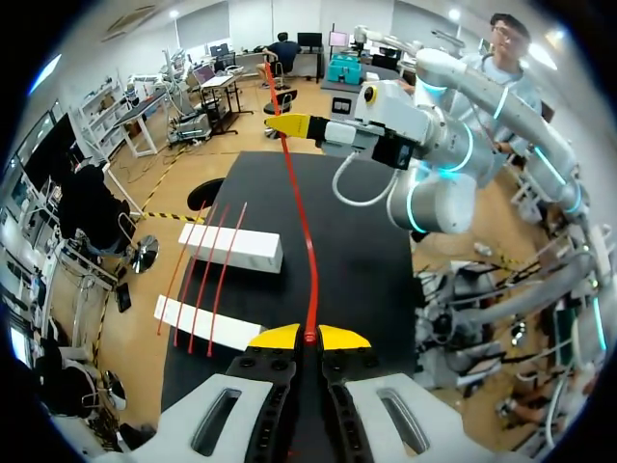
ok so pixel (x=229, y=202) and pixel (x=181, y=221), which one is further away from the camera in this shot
Checking pixel (x=229, y=202) against pixel (x=181, y=221), the farther from the camera turns out to be pixel (x=181, y=221).
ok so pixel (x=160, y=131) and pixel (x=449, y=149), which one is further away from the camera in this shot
Checking pixel (x=160, y=131) against pixel (x=449, y=149), the farther from the camera turns out to be pixel (x=160, y=131).
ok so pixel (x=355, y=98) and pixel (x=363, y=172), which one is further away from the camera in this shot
Checking pixel (x=355, y=98) against pixel (x=363, y=172), the farther from the camera turns out to be pixel (x=355, y=98).
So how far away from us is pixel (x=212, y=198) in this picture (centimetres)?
Looking through the camera, pixel (x=212, y=198) is about 91.2 centimetres away.
